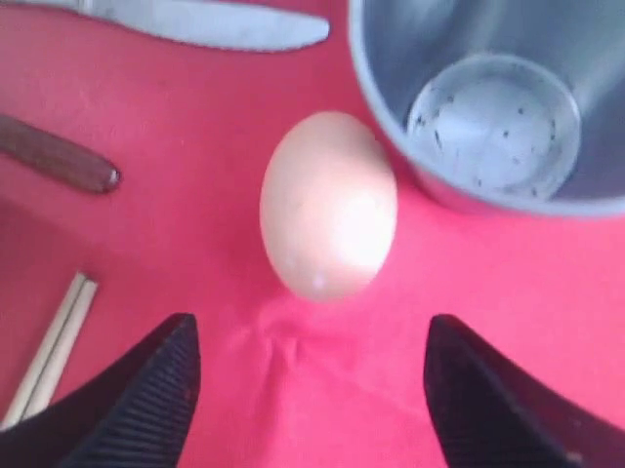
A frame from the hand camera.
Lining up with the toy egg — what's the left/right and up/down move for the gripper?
right by 6 mm and up by 28 mm
